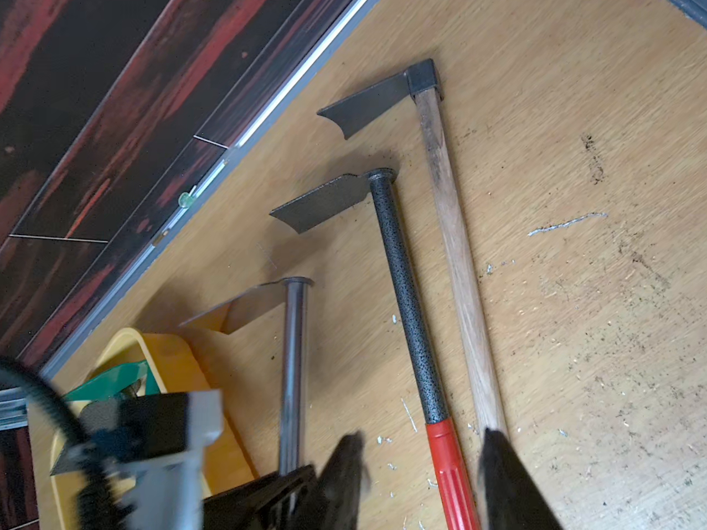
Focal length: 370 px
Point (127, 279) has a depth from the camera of 0.68 m.
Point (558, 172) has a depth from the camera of 0.30 m.
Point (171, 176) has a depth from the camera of 0.59 m.
